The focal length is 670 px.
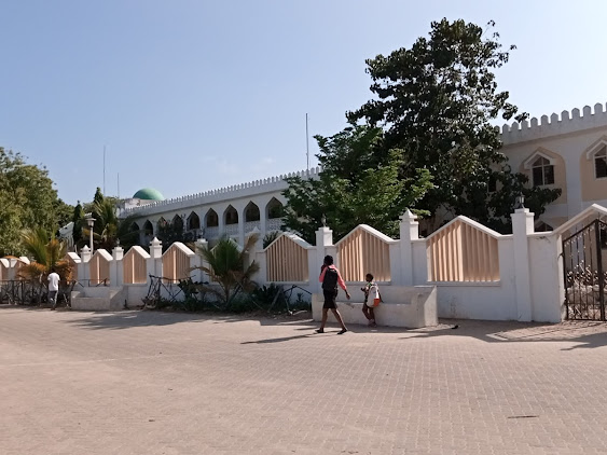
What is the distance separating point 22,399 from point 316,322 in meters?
8.48

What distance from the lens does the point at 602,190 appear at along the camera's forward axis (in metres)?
25.1

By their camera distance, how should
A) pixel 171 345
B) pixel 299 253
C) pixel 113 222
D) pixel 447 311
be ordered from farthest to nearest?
pixel 113 222
pixel 299 253
pixel 447 311
pixel 171 345

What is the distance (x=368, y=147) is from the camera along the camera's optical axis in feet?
73.9

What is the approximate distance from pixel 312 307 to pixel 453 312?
336 centimetres

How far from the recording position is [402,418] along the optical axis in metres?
6.23

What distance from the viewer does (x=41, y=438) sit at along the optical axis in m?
5.93

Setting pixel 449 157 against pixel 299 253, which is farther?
pixel 449 157

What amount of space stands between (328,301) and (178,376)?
4.64 metres

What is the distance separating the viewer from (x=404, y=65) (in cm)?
2514

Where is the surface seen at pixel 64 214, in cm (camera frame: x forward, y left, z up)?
(5333, 1897, 107)

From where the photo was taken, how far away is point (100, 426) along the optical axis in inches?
248

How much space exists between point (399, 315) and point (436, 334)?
151cm

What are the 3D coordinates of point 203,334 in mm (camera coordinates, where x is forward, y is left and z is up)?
(14011, 2091, -2239)

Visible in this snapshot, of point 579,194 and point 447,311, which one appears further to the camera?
point 579,194

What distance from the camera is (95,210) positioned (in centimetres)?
4419

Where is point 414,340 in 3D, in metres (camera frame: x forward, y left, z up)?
(11.78, -1.95, -1.98)

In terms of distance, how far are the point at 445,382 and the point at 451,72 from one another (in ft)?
63.6

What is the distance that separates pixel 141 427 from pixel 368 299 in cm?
845

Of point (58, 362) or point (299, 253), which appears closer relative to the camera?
point (58, 362)

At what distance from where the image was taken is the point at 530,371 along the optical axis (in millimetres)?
8443

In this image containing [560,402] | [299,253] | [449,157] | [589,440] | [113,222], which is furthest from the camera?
[113,222]

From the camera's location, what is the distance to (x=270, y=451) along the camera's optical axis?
17.3ft
